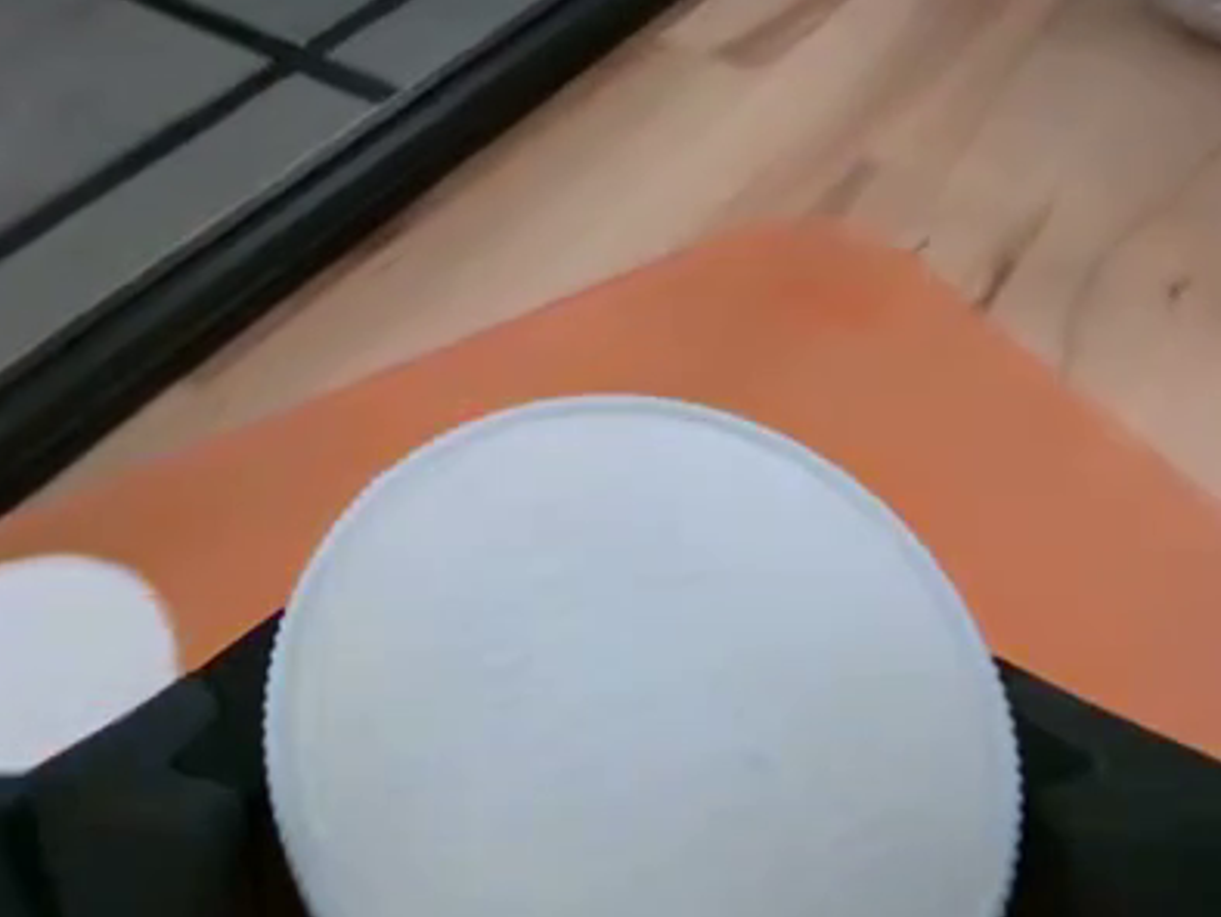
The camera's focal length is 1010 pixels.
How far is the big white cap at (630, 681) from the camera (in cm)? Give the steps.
Actual size ≈ 4.5 cm
Opposite edges: (268, 681), (999, 681)
Size in pixels = 999 - 268 = 731 px
Depth = focal length × actual size / size in pixels = 1010 × 4.5 / 731 = 6.2 cm
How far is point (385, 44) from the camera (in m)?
2.134
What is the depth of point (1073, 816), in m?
0.054
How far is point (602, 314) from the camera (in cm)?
16.6
